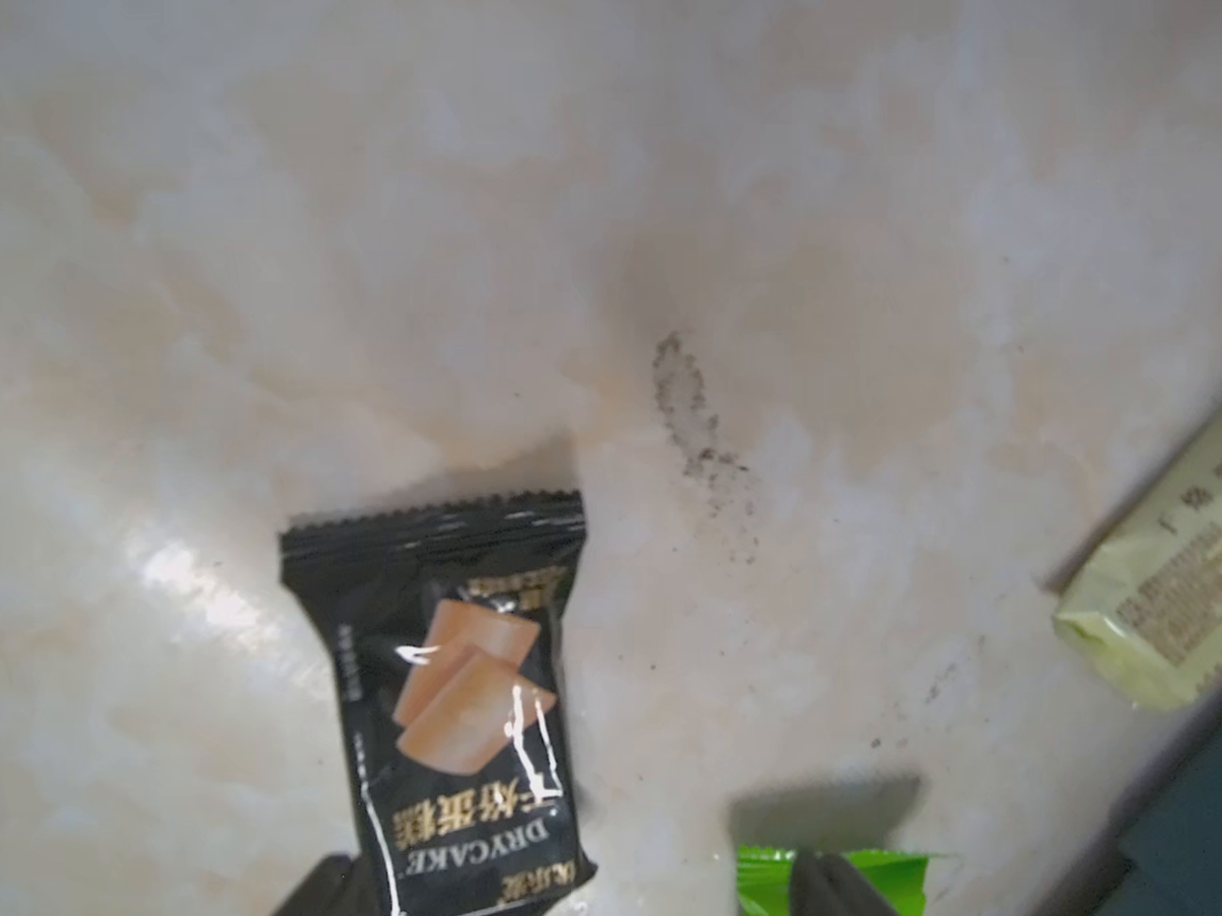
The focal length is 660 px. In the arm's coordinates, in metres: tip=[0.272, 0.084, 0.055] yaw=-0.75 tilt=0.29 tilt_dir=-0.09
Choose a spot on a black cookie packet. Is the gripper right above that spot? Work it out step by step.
Black cookie packet: pixel (464, 723)
Spot straight below the gripper: (516, 717)
Offset right in the picture ≈ -0.010 m
Offset up in the picture ≈ 0.000 m
Picture right, in the arm's axes = (cos(yaw), sin(yaw)) = (cos(-0.75), sin(-0.75)) = (0.732, -0.682)
Picture up, in the arm's axes = (-sin(yaw), cos(yaw)) = (0.682, 0.732)
Move = offset right × picture right + offset up × picture up = -0.010 × (0.732, -0.682) + 0.000 × (0.682, 0.732) = (-0.007, 0.007) m
Goal = tip + move = (0.272, 0.084) + (-0.007, 0.007) = (0.265, 0.091) m
Distance to move = √((-0.007)² + 0.007²) = 0.010 m
Lined up (within 0.02 m)? 0.010 < 0.02, so yes
